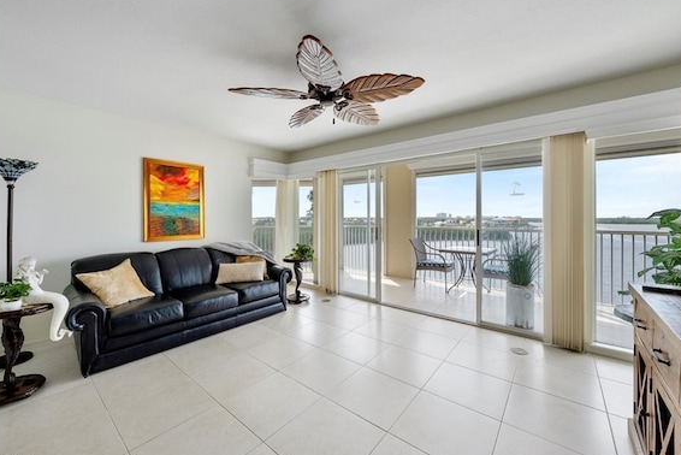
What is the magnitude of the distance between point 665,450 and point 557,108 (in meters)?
2.79

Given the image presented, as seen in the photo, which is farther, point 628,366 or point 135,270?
point 135,270

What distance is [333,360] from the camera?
2639mm

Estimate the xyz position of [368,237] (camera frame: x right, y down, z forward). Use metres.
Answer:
(0.44, 0.16, 4.57)

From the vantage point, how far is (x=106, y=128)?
3.27 m

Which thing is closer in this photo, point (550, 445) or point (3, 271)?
point (550, 445)

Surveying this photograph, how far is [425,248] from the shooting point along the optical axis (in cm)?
571

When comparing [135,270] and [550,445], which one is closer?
[550,445]

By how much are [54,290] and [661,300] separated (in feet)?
16.1

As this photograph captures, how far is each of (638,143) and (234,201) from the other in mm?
5024

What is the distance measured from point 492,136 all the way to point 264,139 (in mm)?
3247

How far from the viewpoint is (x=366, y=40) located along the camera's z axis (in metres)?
1.97

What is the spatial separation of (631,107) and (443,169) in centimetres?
302

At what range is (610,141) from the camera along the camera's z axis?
2771 mm

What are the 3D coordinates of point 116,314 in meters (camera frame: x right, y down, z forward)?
(-1.98, 0.77, 2.49)

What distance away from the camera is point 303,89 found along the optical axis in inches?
109

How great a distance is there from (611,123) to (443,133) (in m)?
1.53

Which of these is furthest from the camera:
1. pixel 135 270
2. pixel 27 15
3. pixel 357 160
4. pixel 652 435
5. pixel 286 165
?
pixel 286 165

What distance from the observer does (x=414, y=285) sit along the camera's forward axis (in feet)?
17.8

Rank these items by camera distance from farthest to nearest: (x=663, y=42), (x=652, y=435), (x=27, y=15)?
(x=663, y=42) → (x=27, y=15) → (x=652, y=435)

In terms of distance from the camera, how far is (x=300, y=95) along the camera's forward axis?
2157 millimetres

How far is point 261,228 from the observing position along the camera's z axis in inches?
221

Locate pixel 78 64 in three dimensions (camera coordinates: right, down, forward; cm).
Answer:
(-215, -134, 225)
